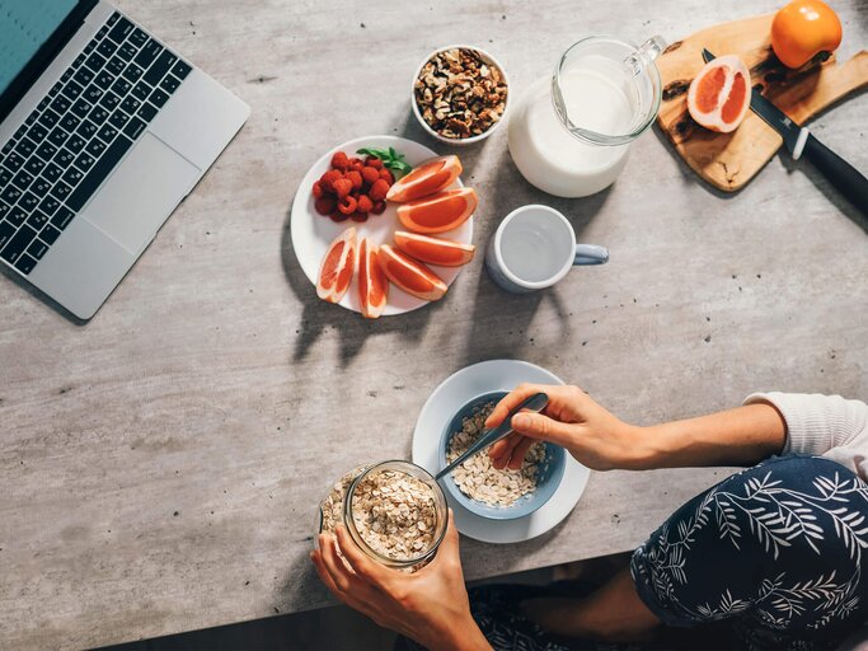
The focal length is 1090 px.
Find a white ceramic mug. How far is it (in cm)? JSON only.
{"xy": [536, 249], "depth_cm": 112.6}
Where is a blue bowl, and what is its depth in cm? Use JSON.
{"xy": [522, 502], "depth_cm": 108.7}
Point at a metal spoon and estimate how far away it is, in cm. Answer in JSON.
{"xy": [497, 431], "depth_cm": 103.4}
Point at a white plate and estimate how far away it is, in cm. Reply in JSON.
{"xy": [371, 229], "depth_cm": 113.0}
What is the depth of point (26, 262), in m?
1.093
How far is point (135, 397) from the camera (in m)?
1.116
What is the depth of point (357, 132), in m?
1.147
